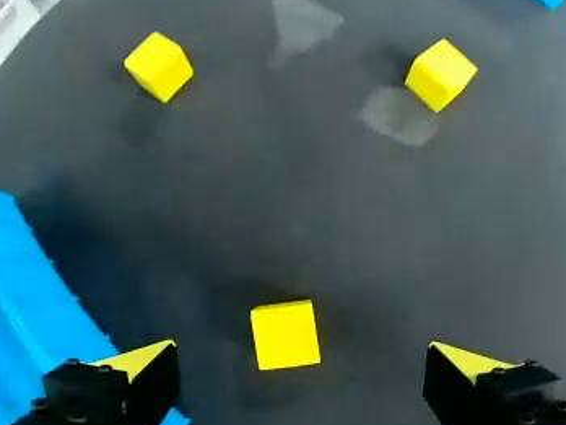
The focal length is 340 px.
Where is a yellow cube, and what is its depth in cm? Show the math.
Position in the image: (282, 328)
Edge pixels: (254, 340), (315, 331)
Size in pixels = √((315 - 254)² + (340 - 331)²) = 62 px
Physical size ≈ 3.0 cm
Distance from the camera = focal length · physical size / size in pixels = 340 · 3.0 / 62 = 16.5 cm
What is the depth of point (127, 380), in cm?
7.2
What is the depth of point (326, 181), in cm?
19.9
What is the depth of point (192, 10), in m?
0.22
